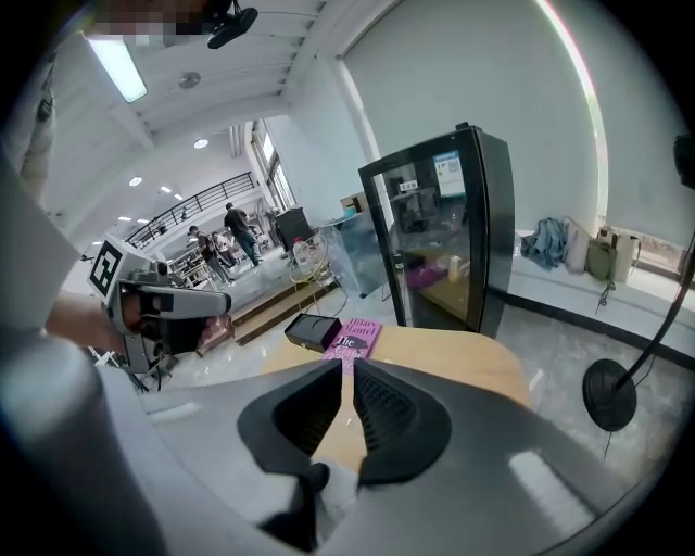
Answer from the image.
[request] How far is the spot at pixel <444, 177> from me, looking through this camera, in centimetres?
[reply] 33.7 centimetres
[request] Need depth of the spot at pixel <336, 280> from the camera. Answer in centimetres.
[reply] 207.5 centimetres
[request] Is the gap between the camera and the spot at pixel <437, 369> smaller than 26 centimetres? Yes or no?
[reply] No
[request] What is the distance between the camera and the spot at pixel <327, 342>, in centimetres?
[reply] 62.5 centimetres
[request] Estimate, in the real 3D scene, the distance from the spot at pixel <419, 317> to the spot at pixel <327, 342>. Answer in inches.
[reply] 17.1 inches
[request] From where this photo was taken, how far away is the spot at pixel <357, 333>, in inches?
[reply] 25.1 inches
